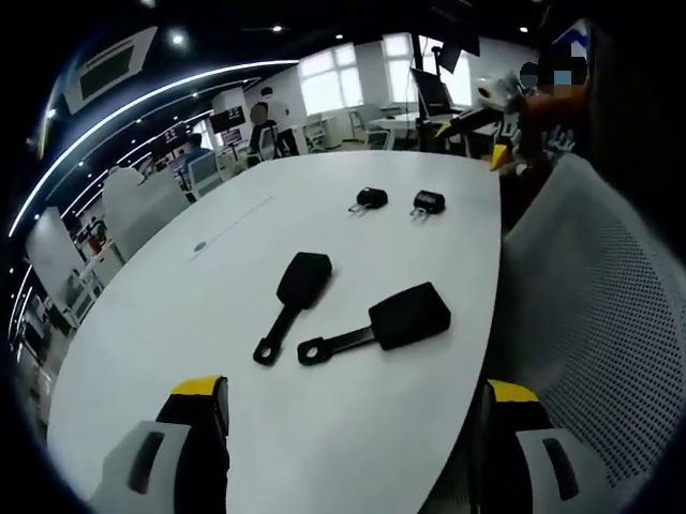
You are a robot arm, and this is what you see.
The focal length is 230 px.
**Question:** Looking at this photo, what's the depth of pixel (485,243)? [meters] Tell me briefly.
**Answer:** Pixel (485,243) is at a depth of 0.308 meters.

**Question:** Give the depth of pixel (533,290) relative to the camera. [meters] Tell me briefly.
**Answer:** The range from the camera to pixel (533,290) is 0.214 meters.

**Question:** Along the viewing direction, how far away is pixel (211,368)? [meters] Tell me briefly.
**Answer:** Pixel (211,368) has a depth from the camera of 0.225 meters.

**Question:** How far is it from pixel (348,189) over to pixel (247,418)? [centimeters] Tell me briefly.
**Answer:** The estimated distance from pixel (247,418) to pixel (348,189) is 49.8 centimeters.

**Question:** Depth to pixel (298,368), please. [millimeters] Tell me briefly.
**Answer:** Measured from the camera, pixel (298,368) is 218 millimeters away.

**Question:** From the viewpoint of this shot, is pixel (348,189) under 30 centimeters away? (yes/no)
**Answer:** No

